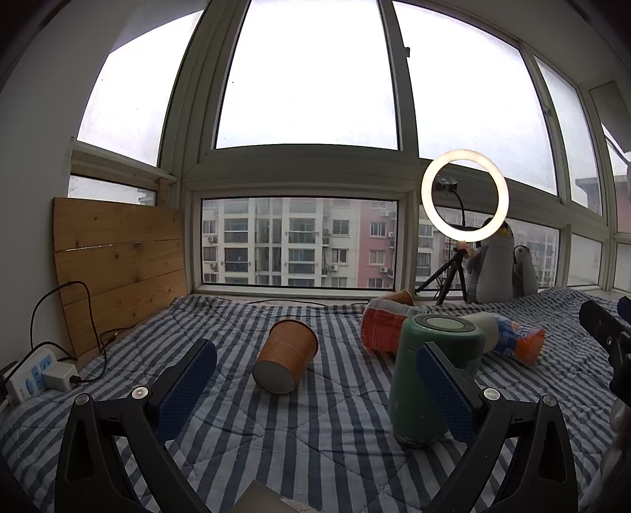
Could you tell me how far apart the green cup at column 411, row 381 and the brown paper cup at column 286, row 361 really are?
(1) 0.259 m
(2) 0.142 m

2

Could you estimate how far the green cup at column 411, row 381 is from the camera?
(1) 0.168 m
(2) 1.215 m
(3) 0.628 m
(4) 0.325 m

1

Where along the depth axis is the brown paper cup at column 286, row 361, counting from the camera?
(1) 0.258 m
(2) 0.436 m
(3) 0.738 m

1

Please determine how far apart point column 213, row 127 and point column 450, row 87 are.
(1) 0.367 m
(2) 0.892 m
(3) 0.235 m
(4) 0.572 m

2

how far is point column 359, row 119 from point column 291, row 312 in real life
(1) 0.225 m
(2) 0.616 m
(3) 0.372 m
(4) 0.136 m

2

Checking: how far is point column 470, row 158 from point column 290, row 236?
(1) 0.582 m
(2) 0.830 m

1

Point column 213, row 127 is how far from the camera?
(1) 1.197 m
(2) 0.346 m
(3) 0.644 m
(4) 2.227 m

3

